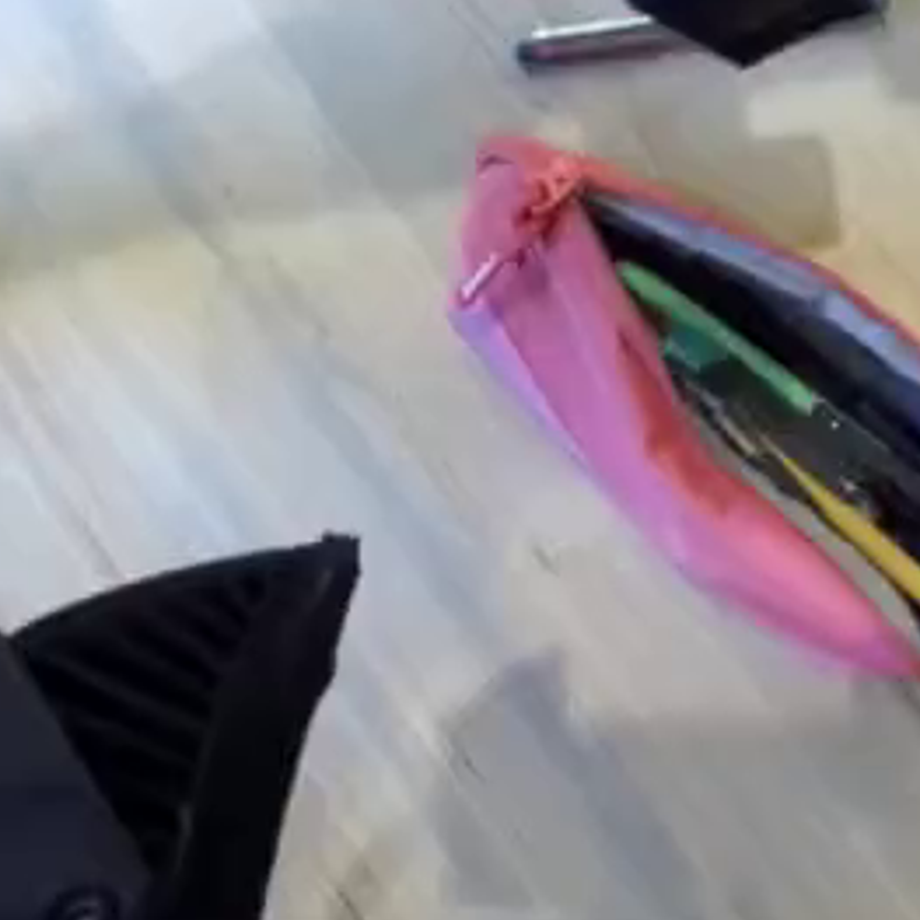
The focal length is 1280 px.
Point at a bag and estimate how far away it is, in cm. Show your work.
Position in the image: (564, 215)
Opposite edges: (619, 502), (839, 281)
Size in the image = √((839 − 619)² + (502 − 281)²) = 312 px
Actual size ≈ 9.7 cm
Distance = focal length × actual size / size in the image = 1280 × 9.7 / 312 = 39.8 cm
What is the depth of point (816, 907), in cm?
44.8
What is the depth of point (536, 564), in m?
0.46
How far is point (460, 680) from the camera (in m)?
0.46
